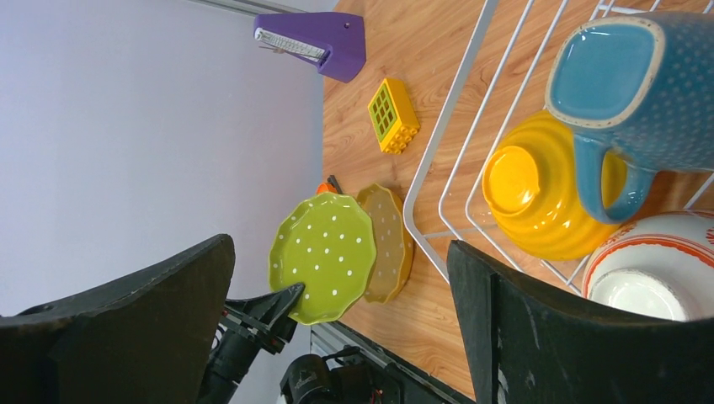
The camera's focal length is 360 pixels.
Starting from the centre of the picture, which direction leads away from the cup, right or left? Left
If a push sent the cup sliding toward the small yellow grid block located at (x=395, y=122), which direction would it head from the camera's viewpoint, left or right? Left
